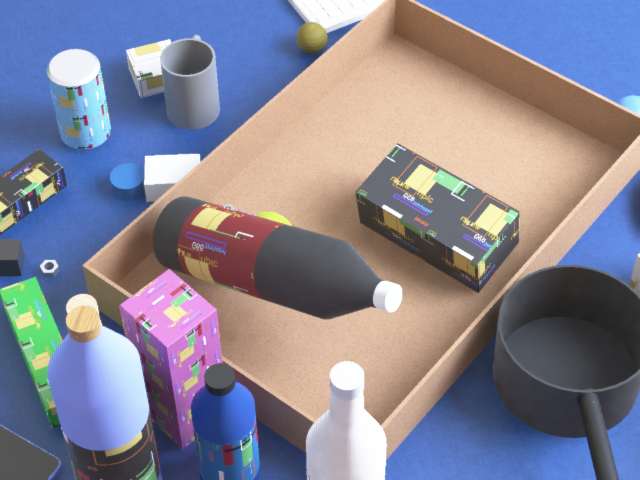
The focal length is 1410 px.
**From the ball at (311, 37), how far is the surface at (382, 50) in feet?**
Approximately 0.3 ft.

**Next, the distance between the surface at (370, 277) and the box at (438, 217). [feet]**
Approximately 0.7 ft.

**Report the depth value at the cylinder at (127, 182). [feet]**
Approximately 5.8 ft.

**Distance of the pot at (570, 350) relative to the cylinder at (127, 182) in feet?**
Approximately 1.9 ft.

